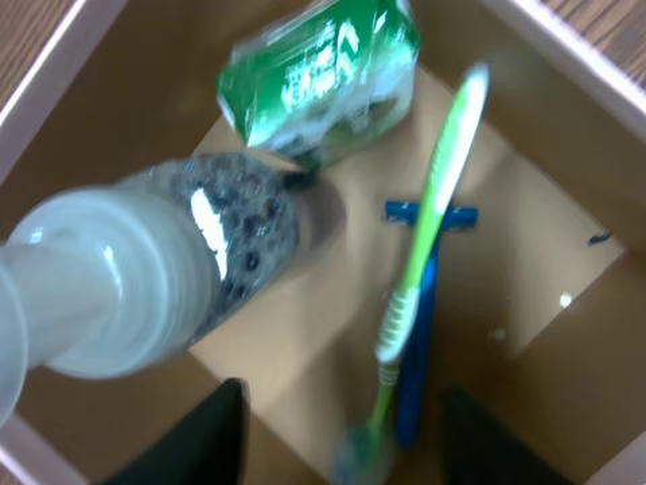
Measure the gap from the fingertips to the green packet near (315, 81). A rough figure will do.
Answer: 3 in
